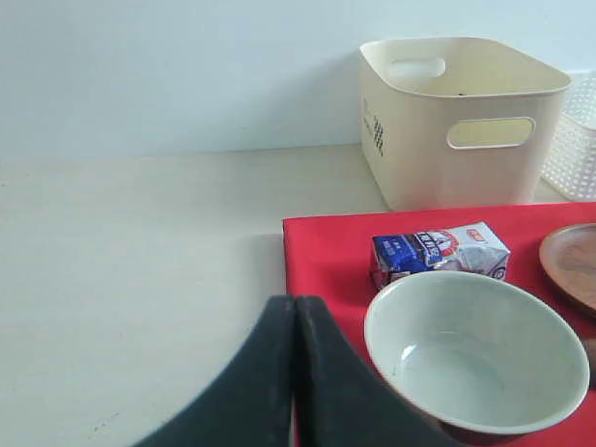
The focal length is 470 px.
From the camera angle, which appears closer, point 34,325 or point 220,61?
point 34,325

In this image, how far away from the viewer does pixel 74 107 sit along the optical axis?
0.625 metres

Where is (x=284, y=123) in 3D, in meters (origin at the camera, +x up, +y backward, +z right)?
(0.141, -0.660, -0.019)

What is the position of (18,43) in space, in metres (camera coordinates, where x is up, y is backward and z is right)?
(0.219, -0.575, -0.341)

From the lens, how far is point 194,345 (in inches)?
14.46

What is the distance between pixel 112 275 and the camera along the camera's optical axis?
443mm

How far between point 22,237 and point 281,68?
1.192 ft

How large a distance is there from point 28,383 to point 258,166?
37.1 cm

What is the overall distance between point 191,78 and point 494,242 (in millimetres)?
432

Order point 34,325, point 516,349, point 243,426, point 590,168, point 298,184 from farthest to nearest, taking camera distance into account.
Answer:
point 298,184 > point 590,168 > point 34,325 > point 516,349 > point 243,426

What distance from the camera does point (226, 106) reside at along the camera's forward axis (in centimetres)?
64.0

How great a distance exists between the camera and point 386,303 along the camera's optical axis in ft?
1.025

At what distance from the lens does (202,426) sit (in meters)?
0.065

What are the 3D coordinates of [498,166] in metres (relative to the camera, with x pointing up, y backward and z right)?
(0.055, -0.458, 0.193)

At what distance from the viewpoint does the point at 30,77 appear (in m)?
0.599

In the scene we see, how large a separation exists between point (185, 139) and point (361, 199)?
0.897 ft

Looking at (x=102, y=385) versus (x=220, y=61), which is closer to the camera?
(x=102, y=385)

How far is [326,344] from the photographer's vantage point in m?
0.092

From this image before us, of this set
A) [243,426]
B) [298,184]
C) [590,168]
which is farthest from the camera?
[298,184]

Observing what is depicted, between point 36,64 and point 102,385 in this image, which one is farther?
point 36,64

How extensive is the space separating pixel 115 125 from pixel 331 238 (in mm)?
368

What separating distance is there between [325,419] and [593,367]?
316mm

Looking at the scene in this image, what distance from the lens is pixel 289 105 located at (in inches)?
25.42
